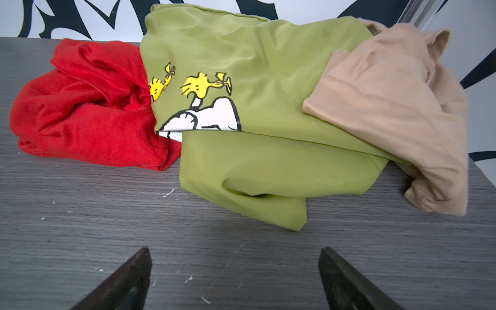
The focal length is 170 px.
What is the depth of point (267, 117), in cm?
14.6
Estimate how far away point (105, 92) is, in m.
0.187
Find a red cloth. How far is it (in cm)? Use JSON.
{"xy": [81, 114], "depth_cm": 16.3}
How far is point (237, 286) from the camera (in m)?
0.128
